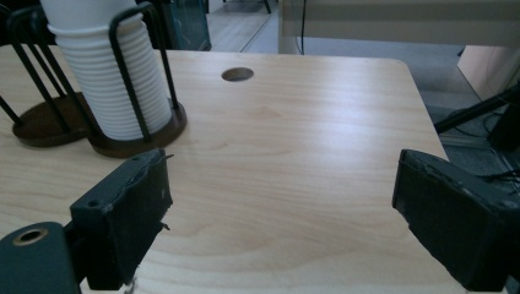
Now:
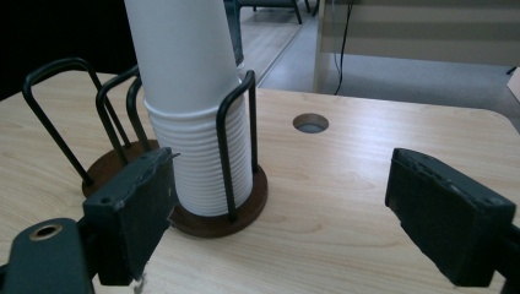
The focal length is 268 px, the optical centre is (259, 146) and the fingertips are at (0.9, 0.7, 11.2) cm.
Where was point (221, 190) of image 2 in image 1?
[130, 112]
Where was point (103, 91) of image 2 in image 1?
[12, 19]
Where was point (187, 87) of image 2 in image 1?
[77, 4]
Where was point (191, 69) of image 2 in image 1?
out of view
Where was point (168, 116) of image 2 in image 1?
[68, 34]
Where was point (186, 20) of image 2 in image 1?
out of view
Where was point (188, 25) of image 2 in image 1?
out of view
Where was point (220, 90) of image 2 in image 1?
[110, 9]
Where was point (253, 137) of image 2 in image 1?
[167, 71]
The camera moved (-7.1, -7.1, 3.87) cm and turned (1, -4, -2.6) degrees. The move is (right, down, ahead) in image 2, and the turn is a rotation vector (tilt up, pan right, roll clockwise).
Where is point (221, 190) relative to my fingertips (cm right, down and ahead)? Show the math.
In image 1: (130, 112)
Lens distortion: small
Without the rotation = (130, 112) rotated by (-1, 4, 2.6) degrees = (154, 112)
Disparity in y = 112 - 190 = -78 px
Pixels from centre = 112 - 146 = -34 px
Depth = (focal length * move down - pixels from centre * move ahead) / disparity = (268 * (-7.1) - (-34) * 3.87) / (-78) = (-1902.8 - (-131.58)) / (-78) = -1771.22 / (-78) = 22.7 cm
Right of the camera = (x - centre x) * depth / focal length = (221 - 259) * 22.7 / 268 = -3.2 cm
Down from the camera = (y - centre y) * depth / focal length = (190 - 146) * 22.7 / 268 = 3.7 cm
Offset = (right, down, depth) - fingertips = (-3.2, 3.7, 22.7) - (0.9, 0.7, 11.2) = (-4.1, 3.0, 11.5) cm
Between the fingers? no
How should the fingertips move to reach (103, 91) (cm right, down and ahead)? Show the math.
In image 1: (12, 19)
Lens distortion: small
Without the rotation = (12, 19) rotated by (-1, 4, 2.6) degrees = (52, 22)
Disparity in y = 22 - 91 = -69 px
Pixels from centre = 22 - 146 = -124 px
Depth = (focal length * move down - pixels from centre * move ahead) / disparity = (268 * (-7.1) - (-124) * 3.87) / (-69) = (-1902.8 - (-479.88)) / (-69) = -1422.92 / (-69) = 20.6 cm
Right of the camera = (x - centre x) * depth / focal length = (103 - 259) * 20.6 / 268 = -12.0 cm
Down from the camera = (y - centre y) * depth / focal length = (91 - 146) * 20.6 / 268 = -4.2 cm
Offset = (right, down, depth) - fingertips = (-12.0, -4.2, 20.6) - (0.9, 0.7, 11.2) = (-12.9, -4.9, 9.4) cm
Between the fingers? no
